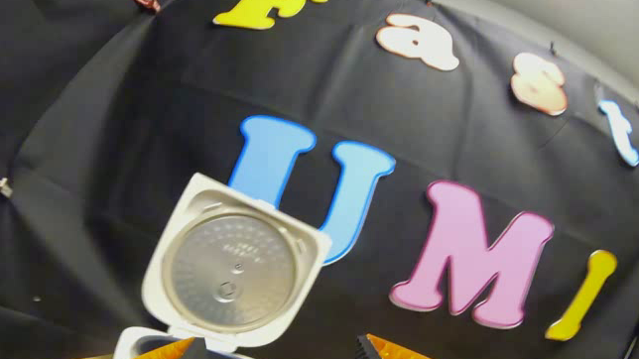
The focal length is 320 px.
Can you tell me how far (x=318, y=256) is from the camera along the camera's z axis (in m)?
0.476

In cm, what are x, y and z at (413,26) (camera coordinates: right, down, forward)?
(29.3, -52.5, 82.9)

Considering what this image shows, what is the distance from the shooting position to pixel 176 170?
2.043ft

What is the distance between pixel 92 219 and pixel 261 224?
1.476ft

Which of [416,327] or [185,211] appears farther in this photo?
[416,327]

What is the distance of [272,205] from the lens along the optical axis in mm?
604

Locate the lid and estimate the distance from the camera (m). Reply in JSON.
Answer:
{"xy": [231, 265], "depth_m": 0.434}

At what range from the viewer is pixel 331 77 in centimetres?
72.5

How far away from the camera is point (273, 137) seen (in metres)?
0.646

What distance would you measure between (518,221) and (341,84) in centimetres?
53.9

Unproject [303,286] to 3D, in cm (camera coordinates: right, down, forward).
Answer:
(-2.3, 18.8, 46.8)

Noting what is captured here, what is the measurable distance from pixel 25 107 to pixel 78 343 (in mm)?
636

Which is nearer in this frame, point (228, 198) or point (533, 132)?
point (228, 198)

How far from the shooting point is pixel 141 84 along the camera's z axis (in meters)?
0.688

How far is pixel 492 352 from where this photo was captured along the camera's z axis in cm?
55.5

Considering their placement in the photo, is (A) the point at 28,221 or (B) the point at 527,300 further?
(B) the point at 527,300

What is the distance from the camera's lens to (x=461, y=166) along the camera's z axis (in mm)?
648

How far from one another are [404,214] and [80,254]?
719mm
